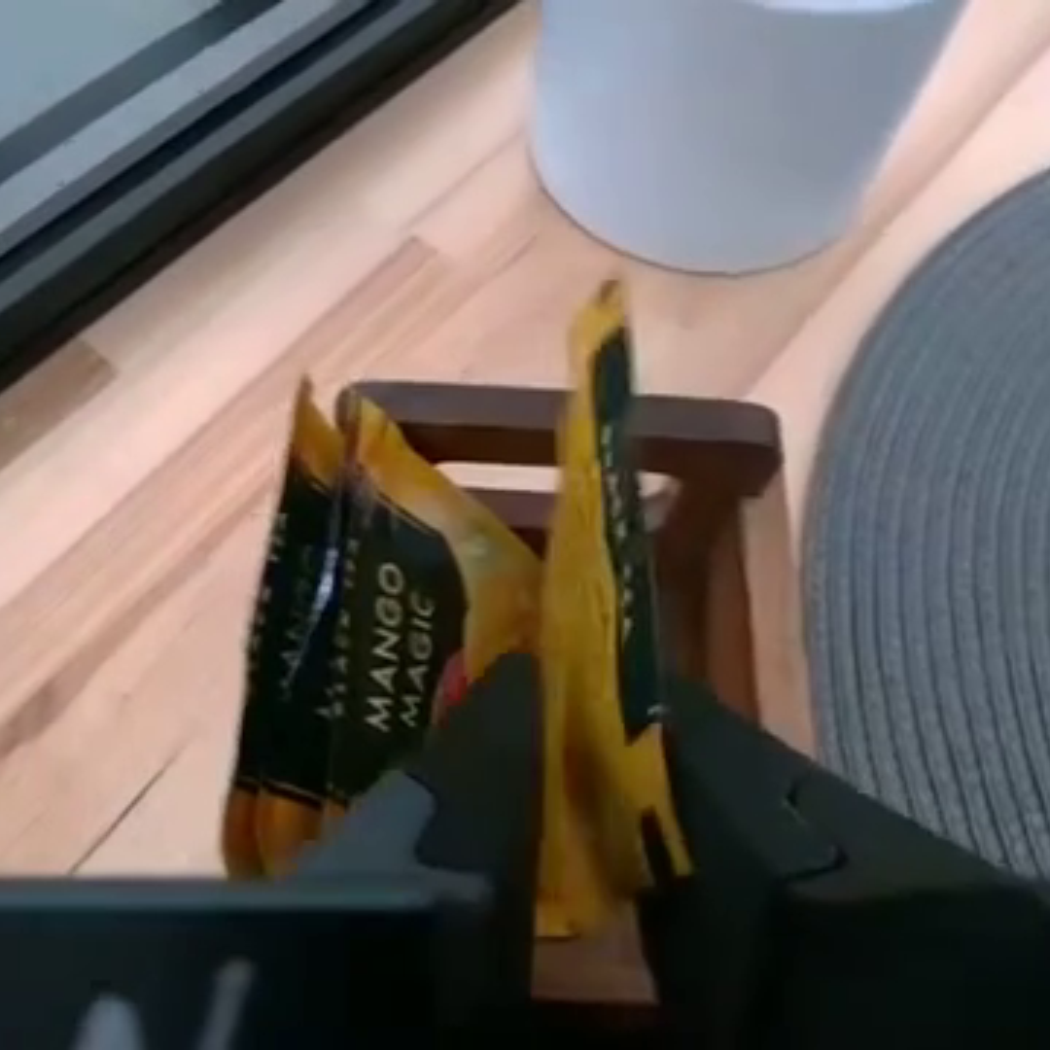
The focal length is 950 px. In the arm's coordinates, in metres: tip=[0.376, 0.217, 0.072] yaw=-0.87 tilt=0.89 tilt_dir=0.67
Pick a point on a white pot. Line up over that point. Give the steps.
White pot: pixel (721, 103)
Spot straight below the gripper: (579, 698)
Error right in the picture ≈ 0.039 m
Error up in the picture ≈ 0.140 m
Picture right, in the arm's axes = (cos(yaw), sin(yaw)) = (cos(-0.87), sin(-0.87)) = (0.645, -0.764)
Picture up, in the arm's axes = (-sin(yaw), cos(yaw)) = (0.764, 0.645)
Move = error right * picture right + error up * picture up = 0.039 * (0.645, -0.764) + 0.140 * (0.764, 0.645) = (0.132, 0.061) m
New position = tip + move = (0.376, 0.217) + (0.132, 0.061) = (0.508, 0.278) m
Length of the move = sqrt(0.132^2 + 0.061^2) = 0.145 m
Lined up before moving (within 0.02 m)? 0.145 >= 0.02, so no
